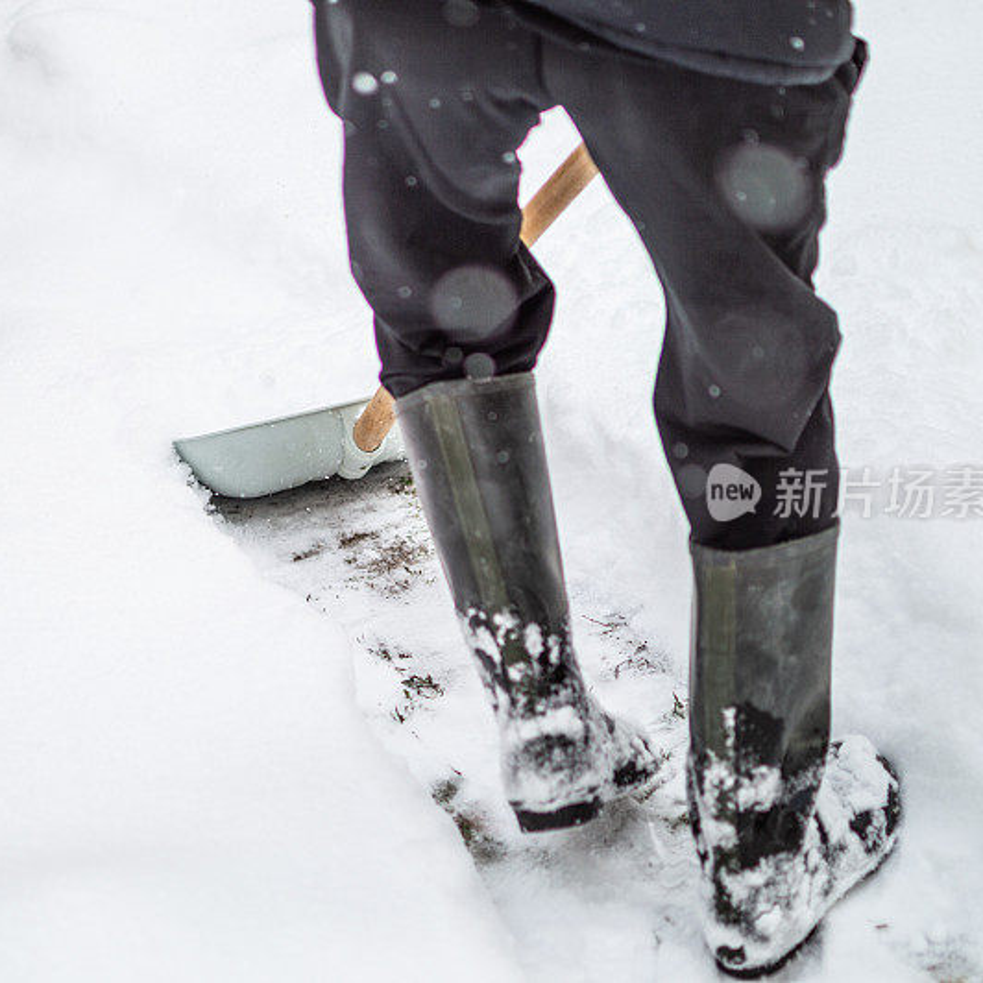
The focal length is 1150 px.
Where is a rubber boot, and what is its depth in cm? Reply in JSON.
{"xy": [516, 595], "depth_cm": 84.3}
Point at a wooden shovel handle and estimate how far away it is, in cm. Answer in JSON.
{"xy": [529, 233], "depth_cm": 115.5}
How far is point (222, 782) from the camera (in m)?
0.856
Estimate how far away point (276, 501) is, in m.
1.654
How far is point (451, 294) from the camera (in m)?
0.810
